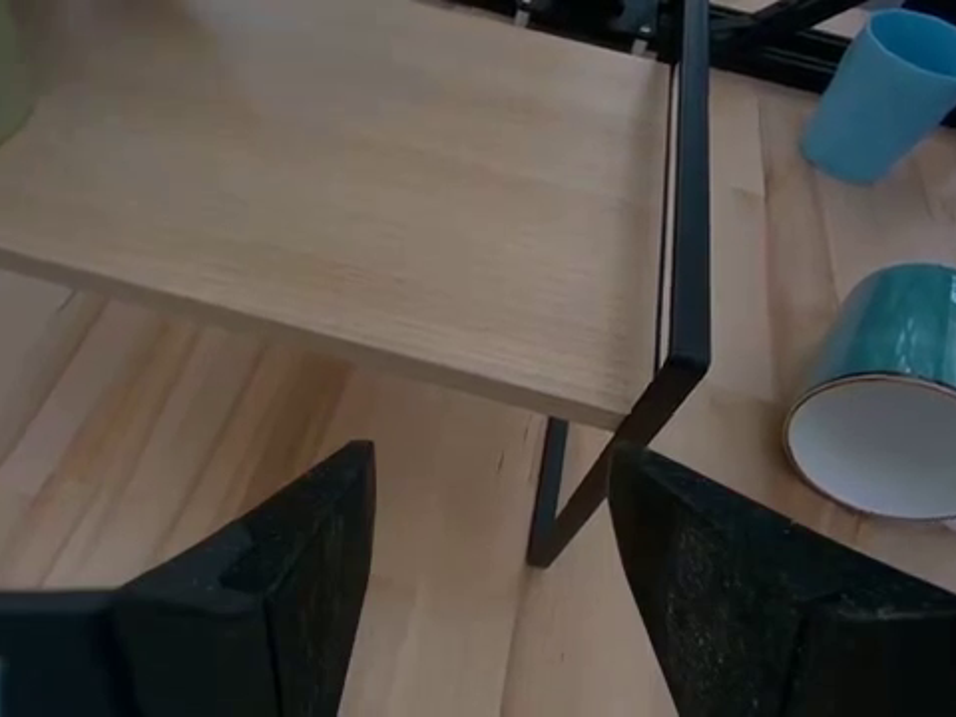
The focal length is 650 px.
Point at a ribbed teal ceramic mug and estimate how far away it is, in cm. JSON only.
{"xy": [903, 447], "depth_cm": 32.2}
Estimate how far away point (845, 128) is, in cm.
48.9
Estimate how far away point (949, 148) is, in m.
0.562
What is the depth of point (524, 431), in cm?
35.6
